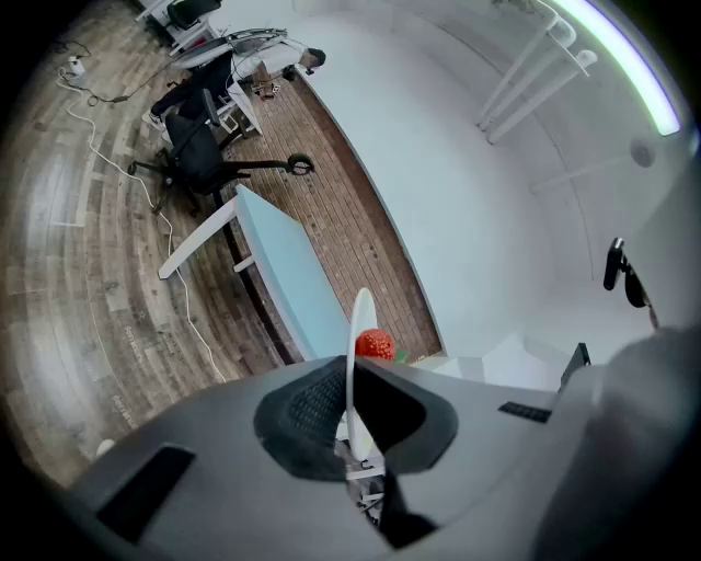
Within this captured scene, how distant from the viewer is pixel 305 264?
93.4 centimetres

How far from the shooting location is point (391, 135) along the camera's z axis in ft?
3.600

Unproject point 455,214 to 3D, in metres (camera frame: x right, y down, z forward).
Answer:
(0.837, -0.511, 1.149)

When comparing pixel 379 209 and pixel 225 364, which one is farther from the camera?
pixel 379 209

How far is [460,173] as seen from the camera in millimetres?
1119

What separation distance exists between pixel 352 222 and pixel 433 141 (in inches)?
40.47

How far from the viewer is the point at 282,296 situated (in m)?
0.563

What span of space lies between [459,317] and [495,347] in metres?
0.396

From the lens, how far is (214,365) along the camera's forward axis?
78.4cm

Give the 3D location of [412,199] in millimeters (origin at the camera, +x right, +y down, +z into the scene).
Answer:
(470, -595, 1149)

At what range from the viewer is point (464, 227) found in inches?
45.49

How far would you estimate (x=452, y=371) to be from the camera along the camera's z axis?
3.887 feet

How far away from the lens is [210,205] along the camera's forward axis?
1.201m

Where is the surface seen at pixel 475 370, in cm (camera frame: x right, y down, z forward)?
(102.4, 76.3, 105.4)

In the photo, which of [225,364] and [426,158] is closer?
[225,364]

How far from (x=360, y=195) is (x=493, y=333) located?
5.484 ft

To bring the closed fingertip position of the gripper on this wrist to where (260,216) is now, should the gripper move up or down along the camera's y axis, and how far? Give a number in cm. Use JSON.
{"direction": "up", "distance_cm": 30.9}

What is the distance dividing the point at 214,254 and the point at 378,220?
1.379 metres

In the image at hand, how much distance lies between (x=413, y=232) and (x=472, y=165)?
2.991ft

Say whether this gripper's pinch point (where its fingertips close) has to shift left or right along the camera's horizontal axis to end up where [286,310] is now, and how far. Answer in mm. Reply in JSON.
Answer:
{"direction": "left", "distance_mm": 241}

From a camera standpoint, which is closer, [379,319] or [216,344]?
[216,344]

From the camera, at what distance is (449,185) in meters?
1.131

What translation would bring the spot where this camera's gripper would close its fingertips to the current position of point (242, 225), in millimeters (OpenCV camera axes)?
(-422, -256, 442)

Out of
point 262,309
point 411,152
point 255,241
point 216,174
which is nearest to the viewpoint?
point 255,241

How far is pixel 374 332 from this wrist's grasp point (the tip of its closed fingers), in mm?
18

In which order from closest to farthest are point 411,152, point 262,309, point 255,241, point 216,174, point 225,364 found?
1. point 255,241
2. point 216,174
3. point 225,364
4. point 411,152
5. point 262,309

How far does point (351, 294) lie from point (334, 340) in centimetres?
55.5
